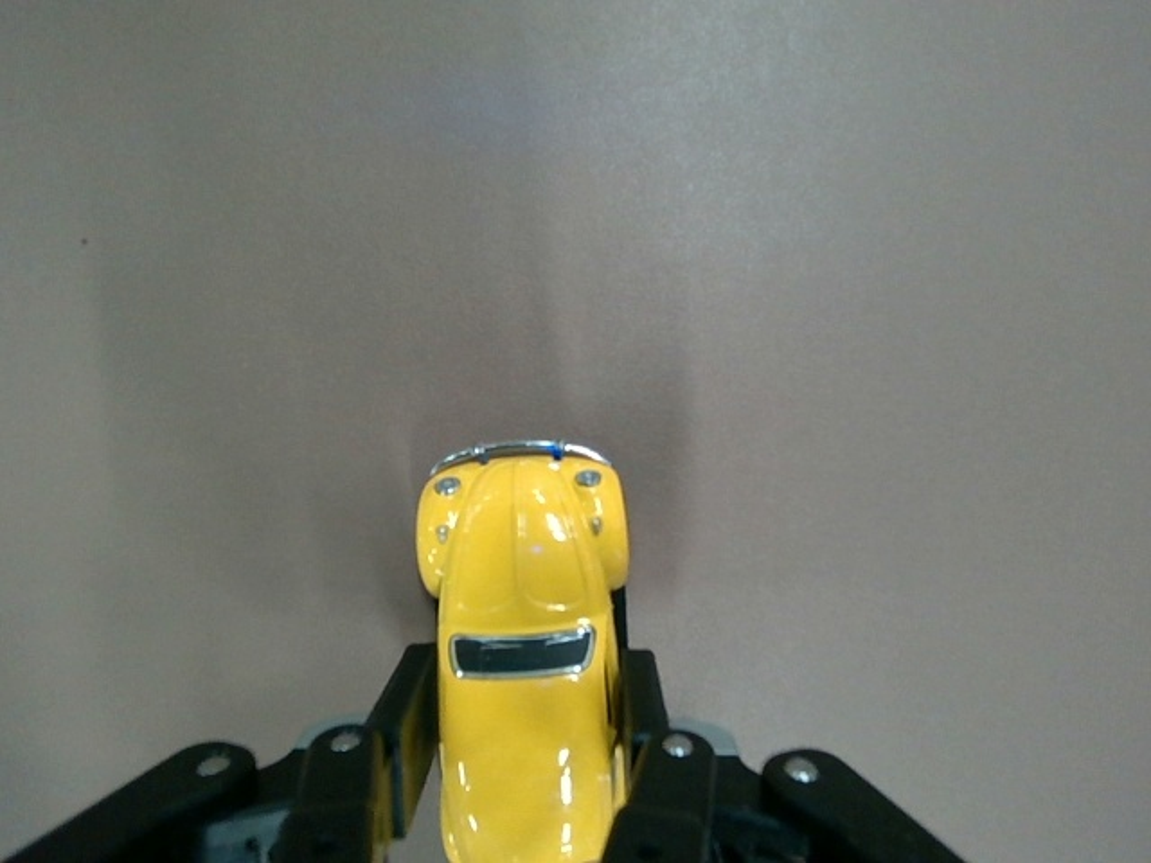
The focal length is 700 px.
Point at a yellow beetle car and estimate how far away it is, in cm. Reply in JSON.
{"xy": [522, 522], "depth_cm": 13.8}
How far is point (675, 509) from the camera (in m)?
0.173
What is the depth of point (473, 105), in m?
0.166
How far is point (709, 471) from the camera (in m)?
0.172
